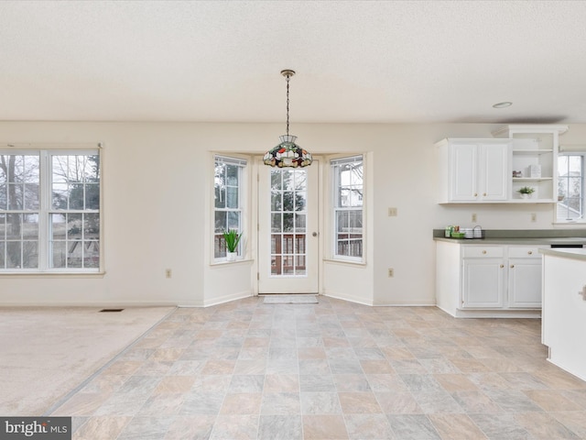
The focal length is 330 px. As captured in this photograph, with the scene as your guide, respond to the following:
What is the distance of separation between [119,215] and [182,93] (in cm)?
189

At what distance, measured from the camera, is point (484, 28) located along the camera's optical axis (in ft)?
7.23

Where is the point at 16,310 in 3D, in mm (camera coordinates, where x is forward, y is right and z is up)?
(4047, -3372, -1102)

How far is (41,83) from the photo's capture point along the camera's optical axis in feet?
10.2

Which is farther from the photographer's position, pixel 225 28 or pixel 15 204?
pixel 15 204

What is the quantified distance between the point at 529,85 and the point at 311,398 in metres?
3.36

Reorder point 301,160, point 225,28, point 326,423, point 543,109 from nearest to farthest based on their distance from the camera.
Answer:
point 326,423, point 225,28, point 301,160, point 543,109

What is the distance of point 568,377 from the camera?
2342 millimetres

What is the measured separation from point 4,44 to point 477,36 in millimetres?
3396

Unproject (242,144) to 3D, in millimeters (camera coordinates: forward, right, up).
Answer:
(4344, -666, 990)

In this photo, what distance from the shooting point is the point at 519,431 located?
69.0 inches

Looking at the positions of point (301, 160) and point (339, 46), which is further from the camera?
point (301, 160)

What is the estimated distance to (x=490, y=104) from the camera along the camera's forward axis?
12.0 ft

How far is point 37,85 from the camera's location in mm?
3160

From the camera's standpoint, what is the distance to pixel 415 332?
332 cm

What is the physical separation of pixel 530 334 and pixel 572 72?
243cm

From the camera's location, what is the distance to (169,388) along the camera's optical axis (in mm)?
2189

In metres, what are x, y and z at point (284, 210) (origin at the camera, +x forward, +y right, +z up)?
(4.82, -0.13, 0.14)

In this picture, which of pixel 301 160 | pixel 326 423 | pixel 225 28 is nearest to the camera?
pixel 326 423

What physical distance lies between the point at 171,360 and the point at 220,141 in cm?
273

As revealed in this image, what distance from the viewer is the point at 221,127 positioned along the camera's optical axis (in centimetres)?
432

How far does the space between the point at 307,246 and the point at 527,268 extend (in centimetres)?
269

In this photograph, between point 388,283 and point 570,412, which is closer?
point 570,412
